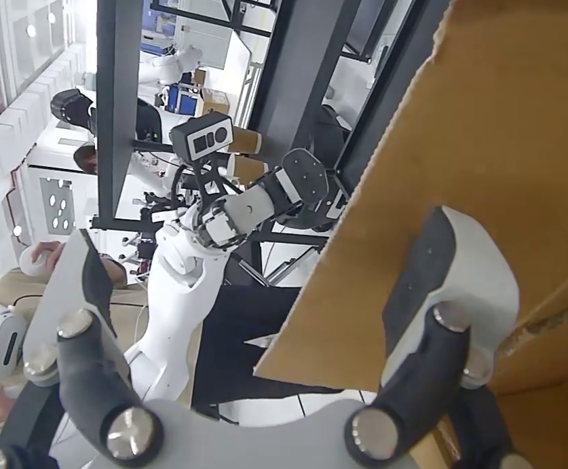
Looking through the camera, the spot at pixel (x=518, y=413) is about 23.6 centimetres away.
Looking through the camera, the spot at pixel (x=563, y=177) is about 11.3 centimetres away.
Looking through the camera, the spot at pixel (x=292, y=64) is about 59.7 centimetres away.
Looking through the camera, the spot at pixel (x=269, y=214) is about 34.4 centimetres away.
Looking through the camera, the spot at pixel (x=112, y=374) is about 7.2 centimetres away.
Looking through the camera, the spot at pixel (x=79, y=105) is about 134.1 centimetres away.
